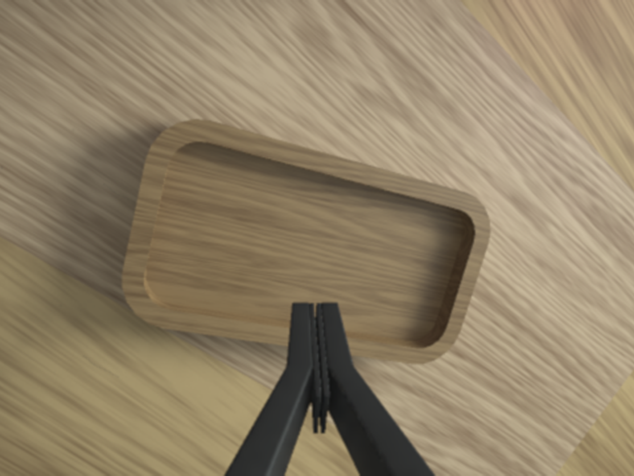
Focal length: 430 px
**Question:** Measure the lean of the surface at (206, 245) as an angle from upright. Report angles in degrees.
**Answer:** 90

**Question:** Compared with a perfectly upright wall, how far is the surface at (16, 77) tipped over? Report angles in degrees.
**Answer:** 90

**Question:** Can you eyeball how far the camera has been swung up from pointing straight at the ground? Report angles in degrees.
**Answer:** 21

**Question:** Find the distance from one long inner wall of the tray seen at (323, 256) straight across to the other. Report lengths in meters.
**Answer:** 0.069

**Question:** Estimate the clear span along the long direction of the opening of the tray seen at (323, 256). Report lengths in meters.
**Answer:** 0.143

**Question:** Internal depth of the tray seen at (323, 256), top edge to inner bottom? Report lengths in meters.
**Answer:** 0.009

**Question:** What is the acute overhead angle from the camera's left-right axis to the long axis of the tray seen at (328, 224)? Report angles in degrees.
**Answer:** 16

